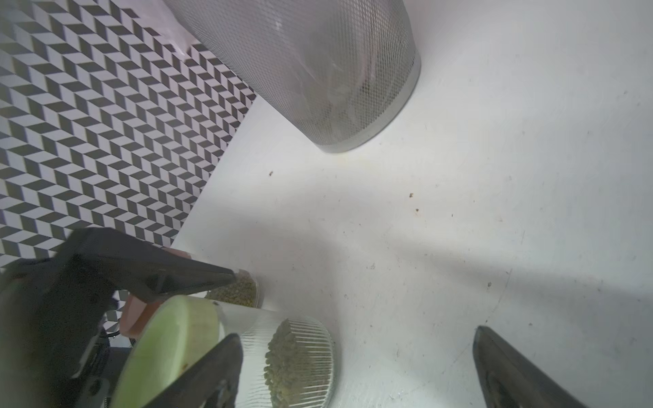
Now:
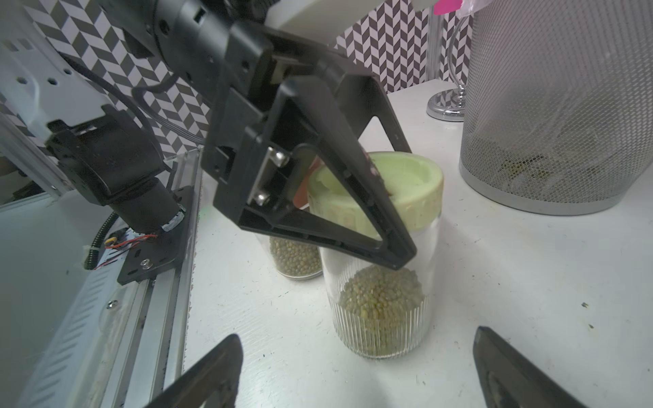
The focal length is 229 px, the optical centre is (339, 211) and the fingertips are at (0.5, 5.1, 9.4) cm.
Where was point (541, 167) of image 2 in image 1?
[336, 111]
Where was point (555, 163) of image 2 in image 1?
[340, 103]
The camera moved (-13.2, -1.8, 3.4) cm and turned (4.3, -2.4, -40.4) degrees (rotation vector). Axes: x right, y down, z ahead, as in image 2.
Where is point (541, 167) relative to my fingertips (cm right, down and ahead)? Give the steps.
In image 1: (336, 111)
Lens distortion: small
Without the rotation = (336, 111) rotated by (-4.3, 2.4, 40.4) degrees = (403, 153)
Disparity in x = 403 − 541 = -138 px
Pixels from centre = 403 − 339 = 64 px
Depth = (focal length × move right − pixels from centre × move ahead) ÷ disparity = (229 × (-13.2) − 64 × 3.4) ÷ (-138) = (-3022.8 − 217.6) ÷ (-138) = -3240.4 ÷ (-138) = 23.5 cm
Right of the camera ≈ 20.8 cm
Down from the camera ≈ -4.3 cm
Offset = (right, down, depth) − fingertips = (20.8, -4.3, 23.5) − (0.5, 5.1, 9.4) = (20.3, -9.4, 14.1) cm
If I closed now, would that point be between the fingertips? no
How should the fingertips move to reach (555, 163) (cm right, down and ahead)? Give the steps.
In image 1: (340, 103)
Lens distortion: small
Without the rotation = (340, 103) rotated by (-4.3, 2.4, 40.4) degrees = (411, 150)
Disparity in x = 411 − 555 = -144 px
Pixels from centre = 411 − 339 = 72 px
Depth = (focal length × move right − pixels from centre × move ahead) ÷ disparity = (229 × (-13.2) − 72 × 3.4) ÷ (-144) = (-3022.8 − 244.8) ÷ (-144) = -3267.6 ÷ (-144) = 22.7 cm
Right of the camera ≈ 21.4 cm
Down from the camera ≈ -4.5 cm
Offset = (right, down, depth) − fingertips = (21.4, -4.5, 22.7) − (0.5, 5.1, 9.4) = (20.9, -9.6, 13.3) cm
If I closed now, would that point be between the fingertips? no
